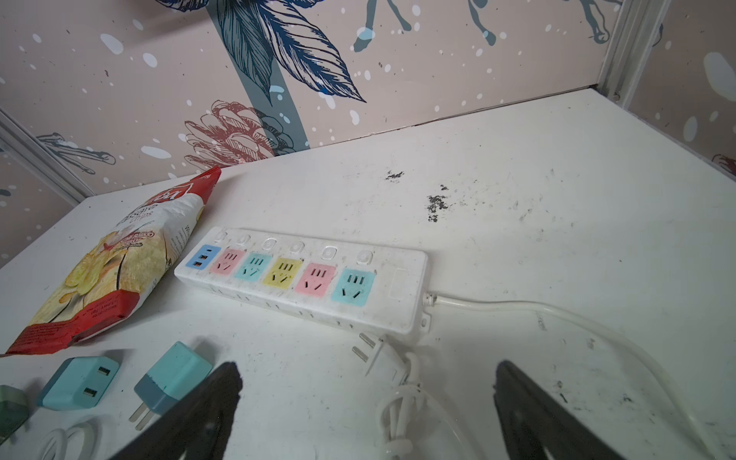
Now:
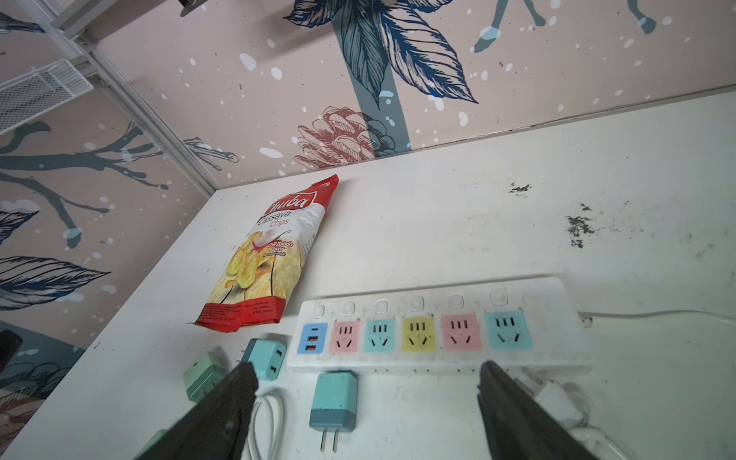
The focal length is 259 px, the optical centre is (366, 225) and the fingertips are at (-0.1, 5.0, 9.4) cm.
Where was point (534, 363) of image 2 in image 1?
[356, 319]
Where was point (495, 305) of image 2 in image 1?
[357, 264]
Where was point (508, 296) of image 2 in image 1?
[372, 258]
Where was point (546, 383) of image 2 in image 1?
[375, 343]
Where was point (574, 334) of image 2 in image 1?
[405, 303]
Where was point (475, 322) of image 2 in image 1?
[332, 274]
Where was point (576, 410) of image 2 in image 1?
[400, 370]
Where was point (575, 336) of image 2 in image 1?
[404, 305]
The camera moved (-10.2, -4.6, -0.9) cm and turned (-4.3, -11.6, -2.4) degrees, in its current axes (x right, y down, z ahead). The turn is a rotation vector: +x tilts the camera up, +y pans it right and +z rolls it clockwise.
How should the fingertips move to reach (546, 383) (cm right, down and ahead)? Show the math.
Same point in image 1: (375, 343)
Lens distortion: small
With the camera's turn undone = (375, 343) rotated by (4.3, 11.6, 2.4) degrees = (423, 324)
Disparity in x = 423 - 546 = -123 px
Pixels from centre = 423 - 366 = 57 px
Depth = (focal length * move right - pixels from centre * move ahead) / disparity = (259 * (-10.2) - 57 * (-0.9)) / (-123) = (-2641.8 - (-51.3)) / (-123) = -2590.5 / (-123) = 21.1 cm
Right of the camera ~ 14.7 cm
Down from the camera ~ 12.1 cm
Offset = (right, down, depth) - fingertips = (14.7, 12.1, 21.1) - (-0.1, 5.0, 9.4) = (14.8, 7.1, 11.7) cm
Is that point where the fingertips would close? no
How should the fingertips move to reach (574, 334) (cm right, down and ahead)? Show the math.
Same point in image 1: (405, 303)
Lens distortion: small
With the camera's turn undone = (405, 303) rotated by (4.3, 11.6, 2.4) degrees = (457, 288)
Disparity in x = 457 - 574 = -117 px
Pixels from centre = 457 - 366 = 91 px
Depth = (focal length * move right - pixels from centre * move ahead) / disparity = (259 * (-10.2) - 91 * (-0.9)) / (-117) = (-2641.8 - (-81.9)) / (-117) = -2559.9 / (-117) = 21.9 cm
Right of the camera ~ 17.7 cm
Down from the camera ~ 8.6 cm
Offset = (right, down, depth) - fingertips = (17.7, 8.6, 21.9) - (-0.1, 5.0, 9.4) = (17.8, 3.6, 12.5) cm
Is that point where the fingertips would close? no
